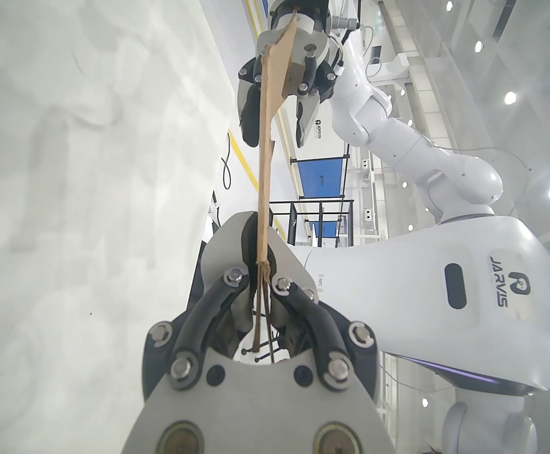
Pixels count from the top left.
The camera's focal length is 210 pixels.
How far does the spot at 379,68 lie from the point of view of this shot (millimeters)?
~4582 millimeters
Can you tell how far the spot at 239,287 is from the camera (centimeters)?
~8.6 centimeters
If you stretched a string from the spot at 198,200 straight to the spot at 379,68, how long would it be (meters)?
~6.305 meters
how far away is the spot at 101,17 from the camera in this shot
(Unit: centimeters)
~20.7 centimeters
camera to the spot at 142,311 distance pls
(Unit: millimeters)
~284 millimeters
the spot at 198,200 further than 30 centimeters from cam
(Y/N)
Y
